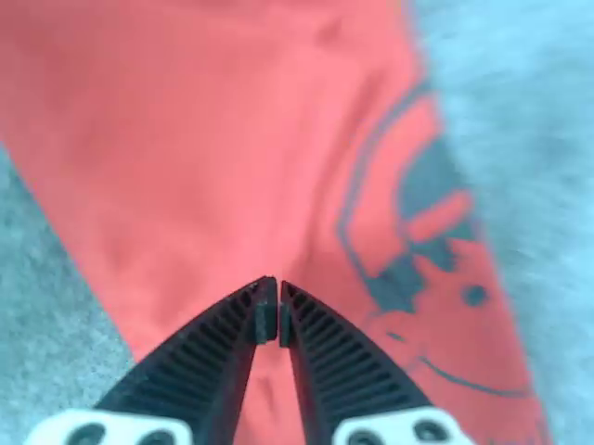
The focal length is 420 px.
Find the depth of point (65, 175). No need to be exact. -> 13 cm.
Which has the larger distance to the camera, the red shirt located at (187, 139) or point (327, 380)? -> The red shirt located at (187, 139).
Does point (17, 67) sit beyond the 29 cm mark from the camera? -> No.
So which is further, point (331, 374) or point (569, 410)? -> Point (569, 410).
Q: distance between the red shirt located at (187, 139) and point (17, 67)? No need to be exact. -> 5 cm.
